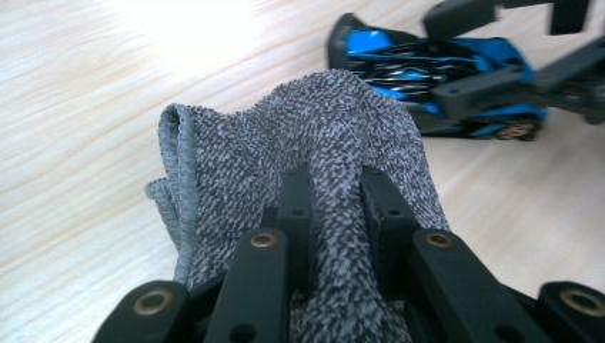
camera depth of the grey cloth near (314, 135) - 90 millimetres.
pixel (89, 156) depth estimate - 167 millimetres.
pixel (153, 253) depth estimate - 151 millimetres.
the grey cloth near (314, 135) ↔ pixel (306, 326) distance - 50 millimetres.
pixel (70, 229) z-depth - 151 millimetres.
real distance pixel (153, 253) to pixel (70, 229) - 43 millimetres.
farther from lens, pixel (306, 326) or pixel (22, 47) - Pixel (22, 47).
